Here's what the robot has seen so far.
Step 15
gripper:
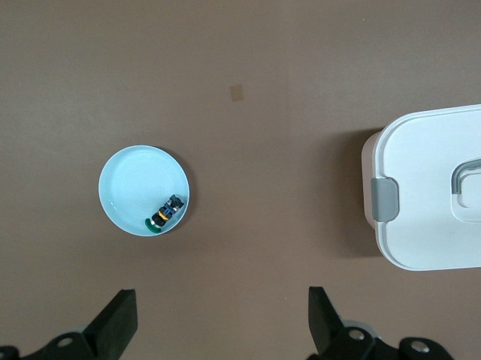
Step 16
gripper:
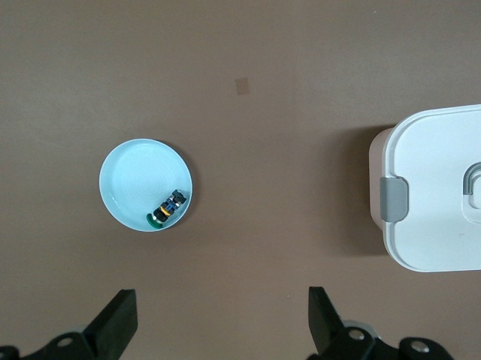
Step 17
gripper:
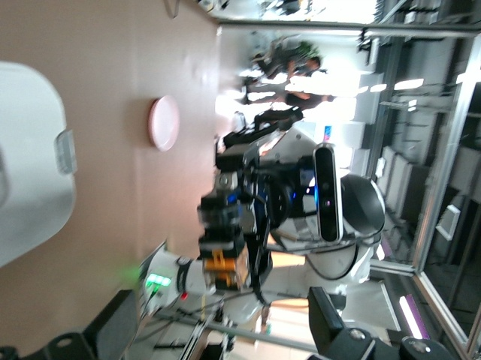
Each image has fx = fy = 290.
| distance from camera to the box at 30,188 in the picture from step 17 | 0.395 metres |
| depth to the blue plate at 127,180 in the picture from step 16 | 0.581 metres |
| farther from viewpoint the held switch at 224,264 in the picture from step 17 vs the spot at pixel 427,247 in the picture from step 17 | the spot at pixel 427,247 in the picture from step 17 |
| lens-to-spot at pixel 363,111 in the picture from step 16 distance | 0.539 metres |
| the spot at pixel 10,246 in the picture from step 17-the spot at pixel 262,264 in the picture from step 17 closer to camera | the spot at pixel 262,264 in the picture from step 17 |
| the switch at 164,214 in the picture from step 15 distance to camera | 0.563 metres |
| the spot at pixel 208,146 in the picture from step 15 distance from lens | 0.577 metres |
